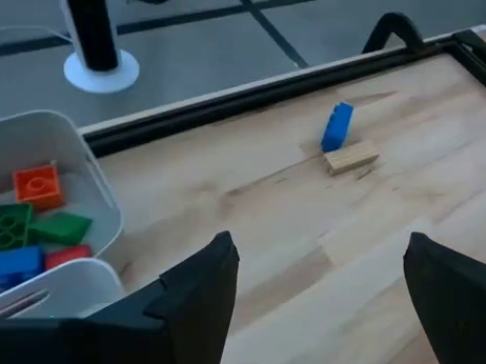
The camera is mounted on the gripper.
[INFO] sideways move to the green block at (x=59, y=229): left 20.5 cm
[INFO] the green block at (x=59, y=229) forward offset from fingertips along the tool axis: 16.1 cm
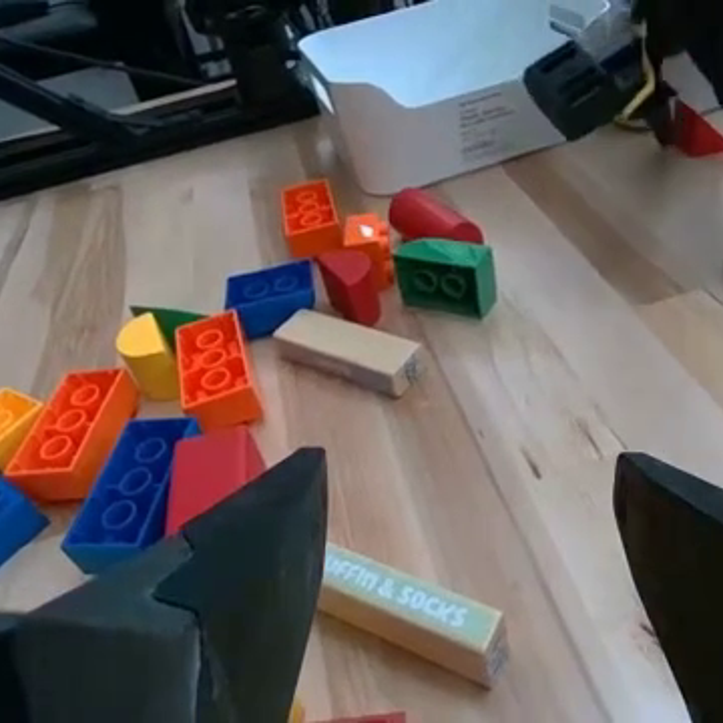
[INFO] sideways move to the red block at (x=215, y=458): left 8.6 cm
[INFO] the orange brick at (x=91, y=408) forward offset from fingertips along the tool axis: 17.7 cm
